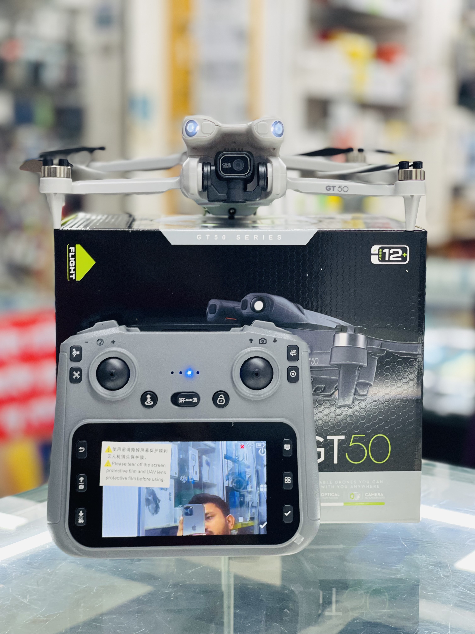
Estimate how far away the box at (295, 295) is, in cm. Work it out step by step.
Endpoints: (57, 343), (422, 343)
Physical size ≈ 25.9 cm
Apparent size = 422 - 57 = 365 px
Focal length ≈ 1170 px
Depth = focal length · physical size / apparent size = 1170 · 25.9 / 365 = 83.0 cm
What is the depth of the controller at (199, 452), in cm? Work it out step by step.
Endpoints: (51, 444), (315, 444)
Physical size ≈ 16.6 cm
Apparent size = 315 - 51 = 264 px
Depth = focal length · physical size / apparent size = 1170 · 16.6 / 264 = 73.6 cm
